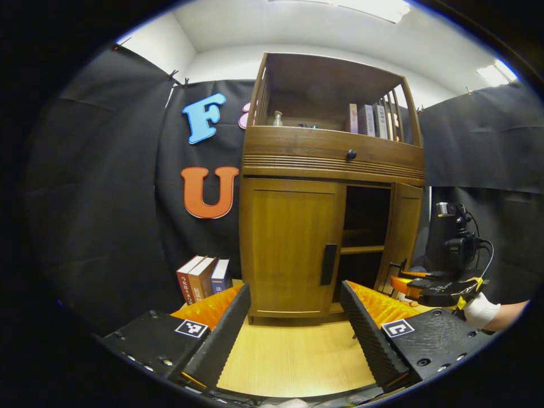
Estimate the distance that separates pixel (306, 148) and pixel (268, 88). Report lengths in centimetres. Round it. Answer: 46cm
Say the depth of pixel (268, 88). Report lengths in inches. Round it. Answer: 24in
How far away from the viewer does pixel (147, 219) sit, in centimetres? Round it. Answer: 74cm
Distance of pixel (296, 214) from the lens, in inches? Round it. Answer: 17in
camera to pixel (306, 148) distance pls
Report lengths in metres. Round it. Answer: 0.42m
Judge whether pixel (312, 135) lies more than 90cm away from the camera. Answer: no
